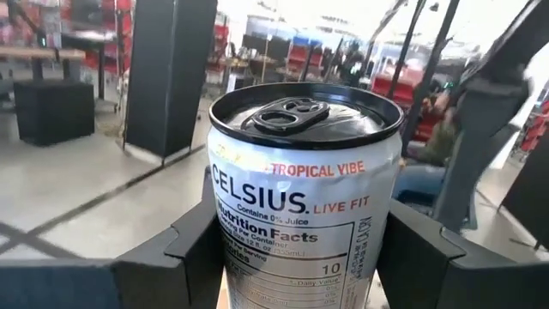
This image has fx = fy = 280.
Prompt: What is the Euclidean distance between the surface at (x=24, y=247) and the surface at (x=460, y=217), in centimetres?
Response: 198.2 centimetres

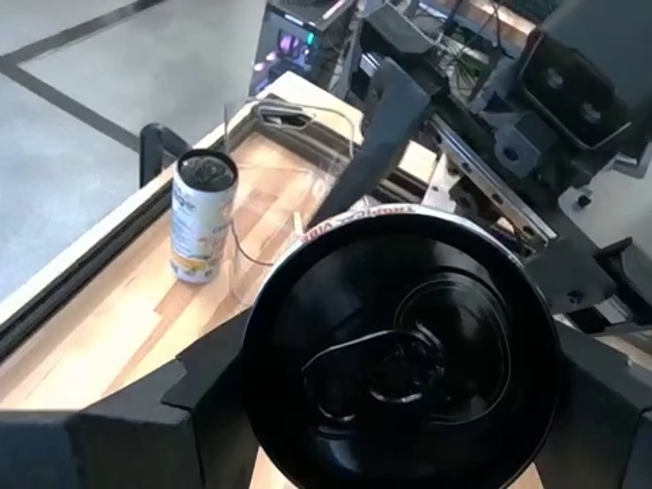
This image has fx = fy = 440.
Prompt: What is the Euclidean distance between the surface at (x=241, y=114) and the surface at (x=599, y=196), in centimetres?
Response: 252.4 centimetres

